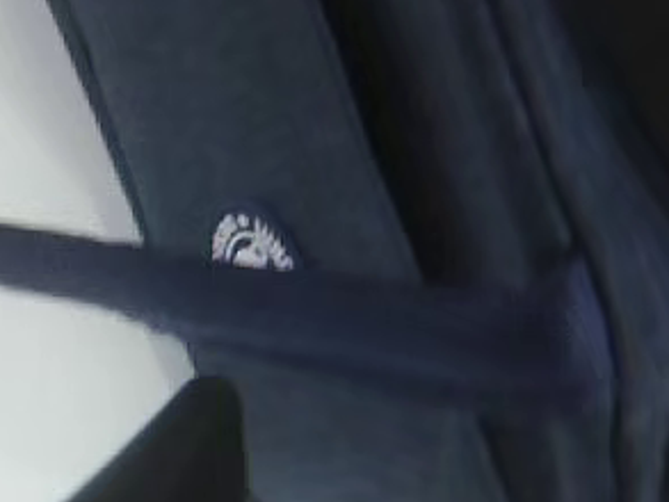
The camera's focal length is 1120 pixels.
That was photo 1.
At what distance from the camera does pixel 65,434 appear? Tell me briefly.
Approximately 30.8cm.
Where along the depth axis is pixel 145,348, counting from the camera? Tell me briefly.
Looks like 31.6cm.
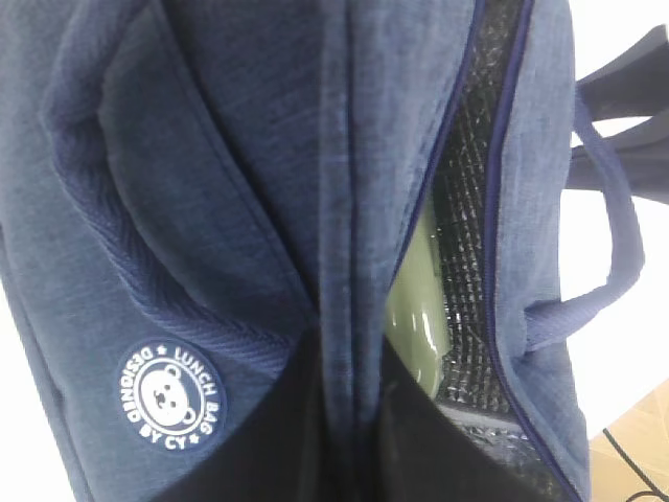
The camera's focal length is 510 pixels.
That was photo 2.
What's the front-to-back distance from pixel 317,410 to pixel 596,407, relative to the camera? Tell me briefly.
It's 30.7cm farther away.
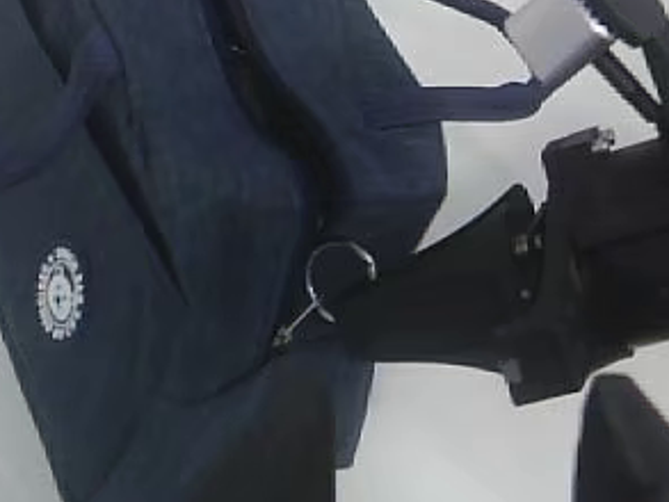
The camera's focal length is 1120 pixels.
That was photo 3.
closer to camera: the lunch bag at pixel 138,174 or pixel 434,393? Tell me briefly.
That's the lunch bag at pixel 138,174.
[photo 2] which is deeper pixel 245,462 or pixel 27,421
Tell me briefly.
Pixel 27,421 is more distant.
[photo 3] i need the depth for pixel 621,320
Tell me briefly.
About 32.9cm.
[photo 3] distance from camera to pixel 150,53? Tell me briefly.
I'd estimate 36.5cm.
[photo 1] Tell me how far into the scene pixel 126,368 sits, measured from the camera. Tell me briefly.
Approximately 31.4cm.
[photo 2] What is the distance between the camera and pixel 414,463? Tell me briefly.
That's 6.9cm.
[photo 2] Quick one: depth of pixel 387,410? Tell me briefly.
Close to 8.3cm.
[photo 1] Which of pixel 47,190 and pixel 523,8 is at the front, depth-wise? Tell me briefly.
Pixel 523,8, by the look of it.
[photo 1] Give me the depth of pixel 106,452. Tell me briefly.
That's 31.2cm.
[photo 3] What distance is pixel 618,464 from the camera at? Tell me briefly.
Roughly 9.6cm from the viewpoint.
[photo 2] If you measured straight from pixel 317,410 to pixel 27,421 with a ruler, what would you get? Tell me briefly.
Roughly 21.9cm.
